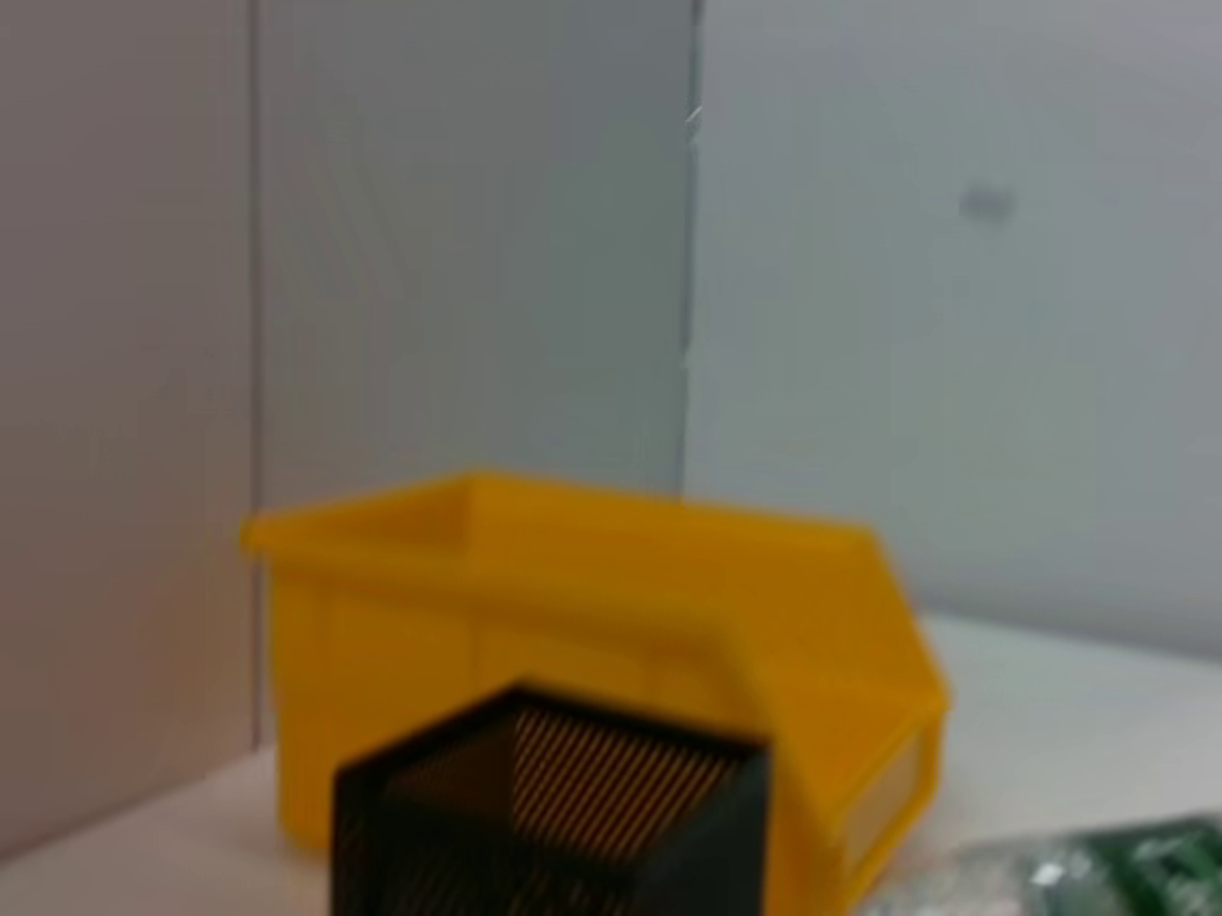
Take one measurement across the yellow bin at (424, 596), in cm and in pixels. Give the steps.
Actual size ≈ 23.2 cm
Edges: (272, 642), (937, 739)
Apparent size = √((937 − 272)² + (739 − 642)²) = 672 px
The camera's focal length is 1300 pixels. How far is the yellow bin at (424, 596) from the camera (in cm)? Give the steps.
Distance = focal length × actual size ÷ apparent size = 1300 × 23.2 ÷ 672 = 44.9 cm
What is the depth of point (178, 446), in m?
0.491
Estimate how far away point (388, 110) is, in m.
0.586
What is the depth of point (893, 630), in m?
0.476
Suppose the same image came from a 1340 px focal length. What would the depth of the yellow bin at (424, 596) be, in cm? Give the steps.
Distance = focal length × actual size ÷ apparent size = 1340 × 23.2 ÷ 672 = 46.3 cm
